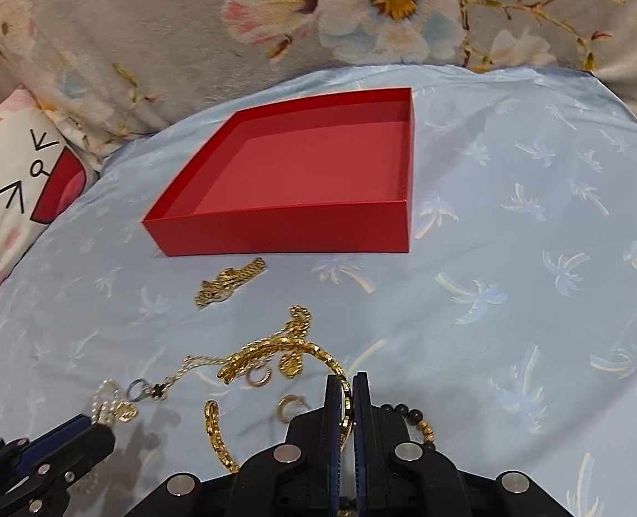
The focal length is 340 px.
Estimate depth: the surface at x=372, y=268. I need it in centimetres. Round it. 25cm
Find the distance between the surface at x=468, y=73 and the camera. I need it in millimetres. 459mm
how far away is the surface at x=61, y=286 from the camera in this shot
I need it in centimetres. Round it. 36cm
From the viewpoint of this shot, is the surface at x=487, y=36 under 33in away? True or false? true
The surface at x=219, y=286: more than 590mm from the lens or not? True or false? false
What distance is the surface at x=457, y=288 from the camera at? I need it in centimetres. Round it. 22cm
